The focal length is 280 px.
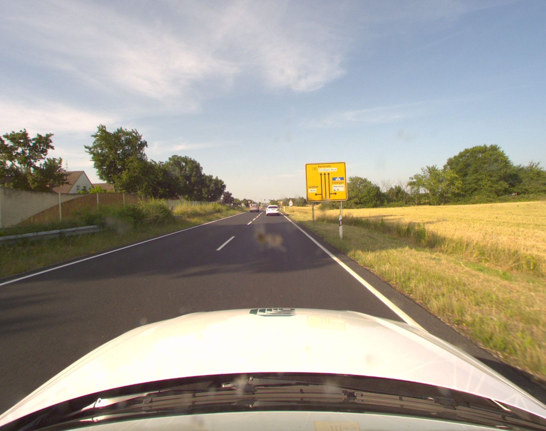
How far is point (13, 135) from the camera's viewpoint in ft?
83.0

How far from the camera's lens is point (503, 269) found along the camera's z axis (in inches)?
320

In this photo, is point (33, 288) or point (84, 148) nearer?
point (33, 288)

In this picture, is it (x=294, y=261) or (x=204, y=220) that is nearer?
(x=294, y=261)

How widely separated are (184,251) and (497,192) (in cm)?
8751

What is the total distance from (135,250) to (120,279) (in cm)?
396

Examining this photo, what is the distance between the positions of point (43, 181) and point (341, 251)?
32.7 m

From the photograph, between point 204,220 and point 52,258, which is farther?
point 204,220

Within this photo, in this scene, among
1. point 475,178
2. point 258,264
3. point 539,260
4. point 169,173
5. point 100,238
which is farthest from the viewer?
point 475,178

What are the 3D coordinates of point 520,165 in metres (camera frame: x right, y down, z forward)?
(66.70, -13.37, 75.85)

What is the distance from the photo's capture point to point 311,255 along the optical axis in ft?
26.7

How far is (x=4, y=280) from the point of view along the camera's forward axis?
19.3 feet

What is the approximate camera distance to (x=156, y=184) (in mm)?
61478

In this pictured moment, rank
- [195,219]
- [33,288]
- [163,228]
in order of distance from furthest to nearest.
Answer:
[195,219]
[163,228]
[33,288]

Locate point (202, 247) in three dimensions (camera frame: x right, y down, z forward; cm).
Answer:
(-257, 115, 1013)

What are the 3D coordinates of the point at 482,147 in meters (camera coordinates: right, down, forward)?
(54.85, -17.72, 73.46)

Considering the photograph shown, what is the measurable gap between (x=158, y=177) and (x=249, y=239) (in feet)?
180

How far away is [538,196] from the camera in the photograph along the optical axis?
68854 mm

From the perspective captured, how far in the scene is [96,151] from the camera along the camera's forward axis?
48.2 m

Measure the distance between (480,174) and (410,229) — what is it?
77.8 metres

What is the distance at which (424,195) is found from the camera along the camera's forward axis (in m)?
72.3

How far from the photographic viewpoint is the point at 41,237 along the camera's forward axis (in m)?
9.37

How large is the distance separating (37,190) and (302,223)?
89.9 ft
